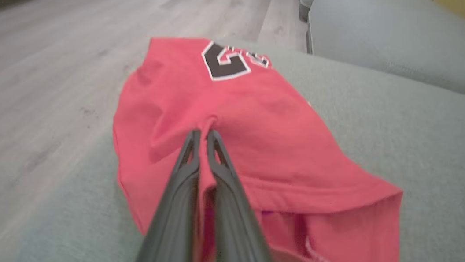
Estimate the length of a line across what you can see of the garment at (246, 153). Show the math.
Physical span ≈ 23.1 cm
Edges: (114, 121), (401, 192)
Span in pixels = √((401 - 114)² + (192 - 121)²) = 296 px
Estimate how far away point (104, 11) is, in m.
1.410
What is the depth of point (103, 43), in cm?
111.4
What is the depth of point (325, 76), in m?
0.306
